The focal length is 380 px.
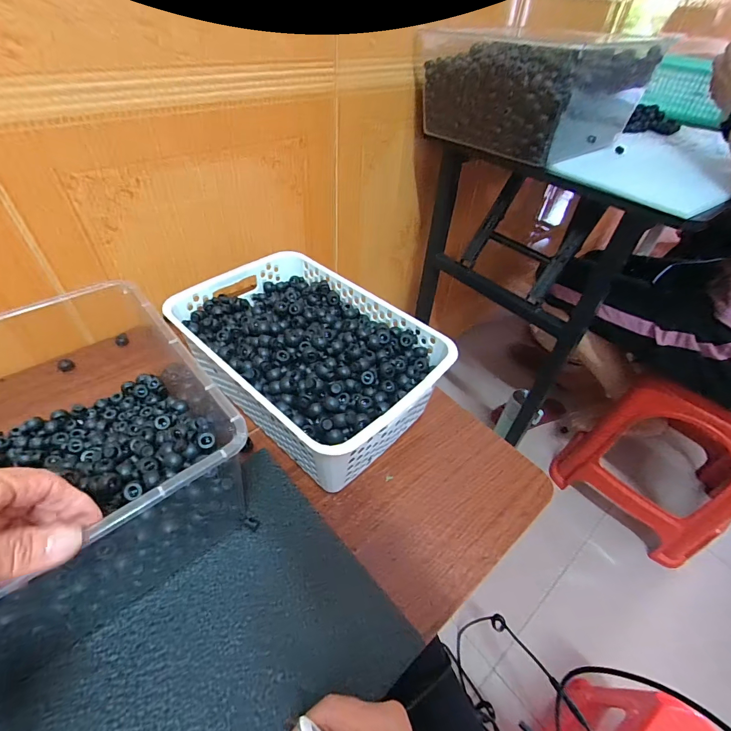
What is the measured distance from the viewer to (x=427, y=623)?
1.117ft

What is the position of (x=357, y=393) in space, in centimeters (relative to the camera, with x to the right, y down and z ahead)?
(-0.8, 2.9, 40.1)

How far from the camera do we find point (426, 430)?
48.1 cm

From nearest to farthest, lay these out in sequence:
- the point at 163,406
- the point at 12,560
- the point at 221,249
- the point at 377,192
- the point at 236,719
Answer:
1. the point at 12,560
2. the point at 236,719
3. the point at 163,406
4. the point at 221,249
5. the point at 377,192

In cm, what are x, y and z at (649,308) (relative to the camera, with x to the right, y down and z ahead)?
(55.7, -11.2, 74.9)

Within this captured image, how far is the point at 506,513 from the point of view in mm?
422

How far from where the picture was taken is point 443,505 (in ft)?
1.386

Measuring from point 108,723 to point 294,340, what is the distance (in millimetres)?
339

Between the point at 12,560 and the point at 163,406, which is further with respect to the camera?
the point at 163,406

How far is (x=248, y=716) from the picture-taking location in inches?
11.13

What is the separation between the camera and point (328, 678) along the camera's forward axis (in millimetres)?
301

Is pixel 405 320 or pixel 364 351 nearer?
pixel 364 351

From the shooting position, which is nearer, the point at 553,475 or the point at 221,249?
the point at 221,249

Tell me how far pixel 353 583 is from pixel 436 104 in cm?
70.2

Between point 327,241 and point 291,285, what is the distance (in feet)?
0.713

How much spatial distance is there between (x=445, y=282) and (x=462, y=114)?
584 millimetres

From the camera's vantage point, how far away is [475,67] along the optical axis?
0.566 m

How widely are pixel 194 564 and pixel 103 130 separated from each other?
0.480 meters

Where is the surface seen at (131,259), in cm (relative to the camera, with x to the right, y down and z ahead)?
(-32.5, -14.7, 53.1)

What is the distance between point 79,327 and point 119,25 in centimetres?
35.3

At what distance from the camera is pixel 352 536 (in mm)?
388

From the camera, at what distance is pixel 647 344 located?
0.732 meters

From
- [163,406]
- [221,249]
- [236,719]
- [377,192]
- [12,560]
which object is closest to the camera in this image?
[12,560]
